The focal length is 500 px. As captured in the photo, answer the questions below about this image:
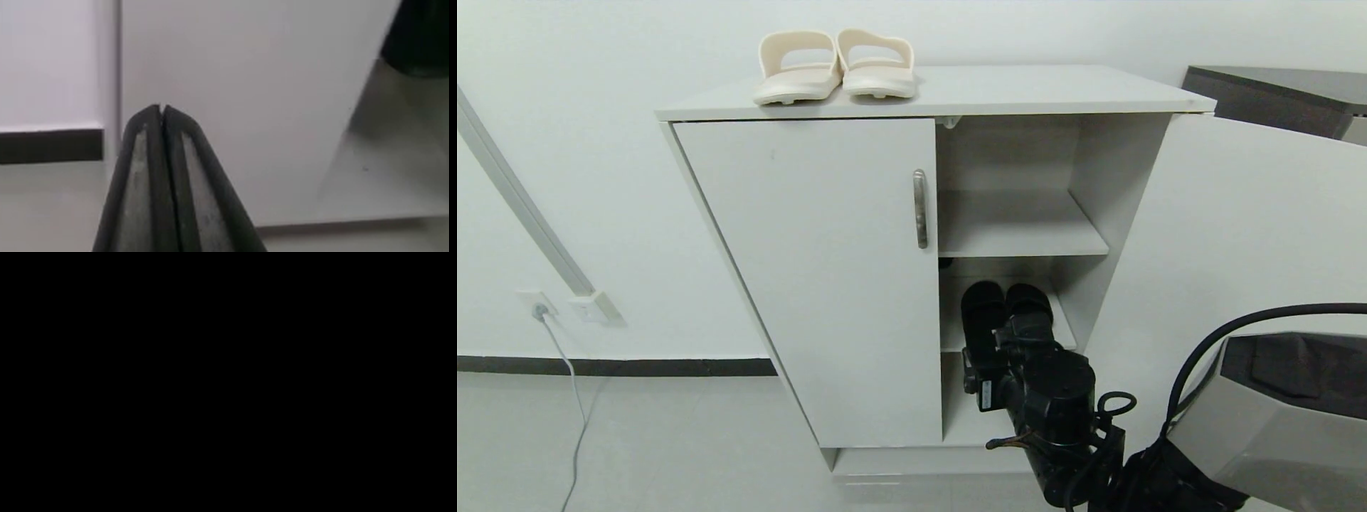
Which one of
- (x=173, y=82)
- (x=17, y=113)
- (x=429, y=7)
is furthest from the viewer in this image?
(x=17, y=113)

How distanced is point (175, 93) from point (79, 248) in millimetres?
306

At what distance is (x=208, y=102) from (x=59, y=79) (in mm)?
275

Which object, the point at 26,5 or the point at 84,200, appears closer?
the point at 26,5

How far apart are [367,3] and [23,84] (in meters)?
0.403

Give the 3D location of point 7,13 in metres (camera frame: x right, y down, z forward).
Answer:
(-0.242, -0.128, 0.522)

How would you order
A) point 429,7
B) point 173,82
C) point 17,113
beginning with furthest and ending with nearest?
1. point 17,113
2. point 429,7
3. point 173,82

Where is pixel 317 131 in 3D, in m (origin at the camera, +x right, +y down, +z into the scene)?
(0.077, 0.005, 0.451)

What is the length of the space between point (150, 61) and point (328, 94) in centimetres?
15.2

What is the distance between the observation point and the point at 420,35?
47.5 cm

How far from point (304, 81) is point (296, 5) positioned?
70 millimetres

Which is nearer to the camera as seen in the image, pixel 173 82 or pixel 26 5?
pixel 173 82

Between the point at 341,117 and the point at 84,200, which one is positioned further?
the point at 84,200

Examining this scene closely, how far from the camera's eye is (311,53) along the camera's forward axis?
15.41 inches

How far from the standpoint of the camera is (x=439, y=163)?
0.619 m

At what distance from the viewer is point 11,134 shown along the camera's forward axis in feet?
2.021

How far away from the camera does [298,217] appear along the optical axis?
1.756 feet

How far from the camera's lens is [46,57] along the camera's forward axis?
567 millimetres

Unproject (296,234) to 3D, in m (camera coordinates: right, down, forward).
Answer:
(0.085, 0.135, 0.641)

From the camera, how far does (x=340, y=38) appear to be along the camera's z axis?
1.276ft

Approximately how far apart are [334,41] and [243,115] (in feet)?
0.289

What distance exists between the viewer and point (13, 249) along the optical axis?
1.858 ft

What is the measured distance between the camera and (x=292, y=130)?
1.447 feet
